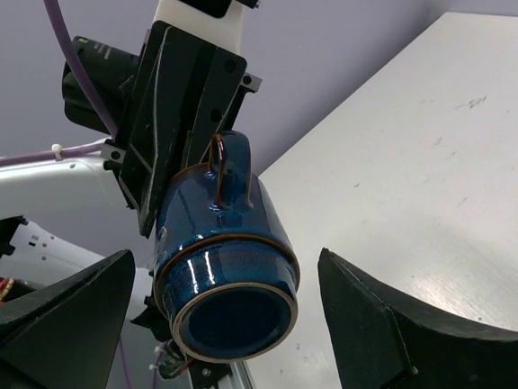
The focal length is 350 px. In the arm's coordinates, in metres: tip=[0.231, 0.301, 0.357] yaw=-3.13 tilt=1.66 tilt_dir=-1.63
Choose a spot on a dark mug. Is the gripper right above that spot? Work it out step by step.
Dark mug: pixel (227, 270)
Going straight down, the gripper lands at: (224, 258)
Offset right in the image ~ 0.010 m
Offset up in the image ~ -0.017 m
Image right, in the arm's axes = (cos(yaw), sin(yaw)) = (cos(-3.13), sin(-3.13)) = (-1.000, -0.012)
Image up, in the arm's axes = (-sin(yaw), cos(yaw)) = (0.012, -1.000)
Move = offset right * image right + offset up * image up = 0.010 * (-1.000, -0.012) + (-0.017) * (0.012, -1.000) = (-0.010, 0.017) m
Target = tip + move = (0.231, 0.301) + (-0.010, 0.017) = (0.221, 0.318) m
Distance to move = sqrt((-0.010)**2 + 0.017**2) = 0.01972 m
Lined up (within 0.02 m)? 0.01972 < 0.02, so yes
